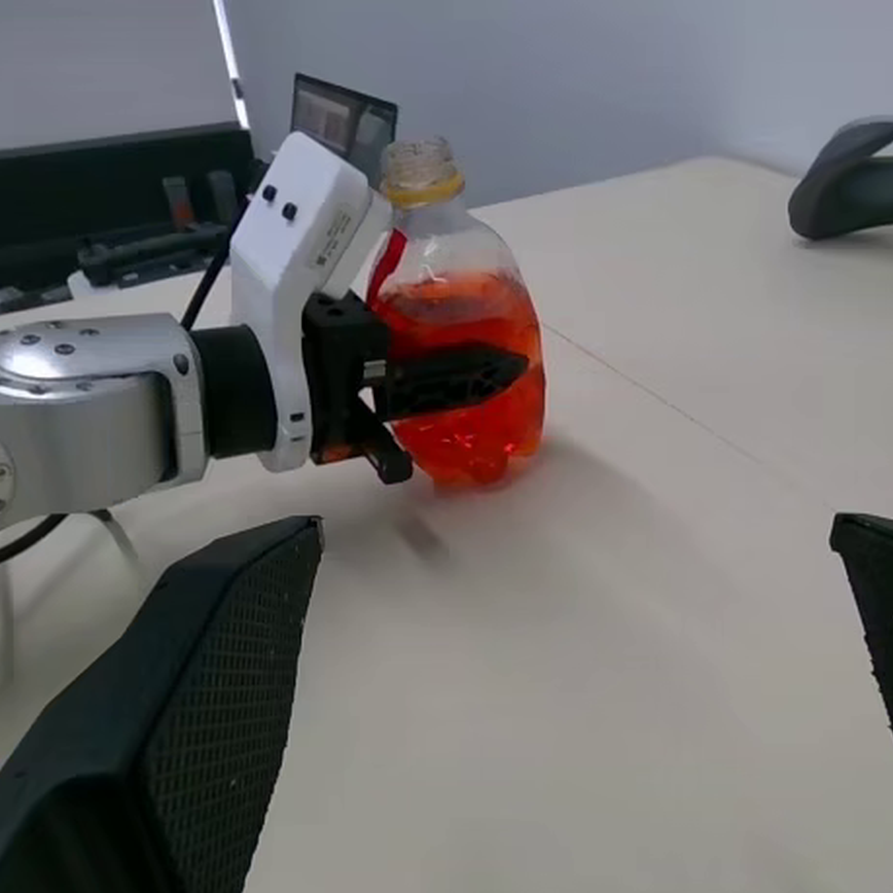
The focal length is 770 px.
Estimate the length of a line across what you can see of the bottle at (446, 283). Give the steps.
Real size ≈ 14.6 cm
Endpoints: (418, 142), (487, 483)
Size in the image = √((487 − 418)² + (483 − 142)²) = 348 px
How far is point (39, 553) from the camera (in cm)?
32.8
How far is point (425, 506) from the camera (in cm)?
34.5
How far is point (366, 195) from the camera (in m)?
0.245
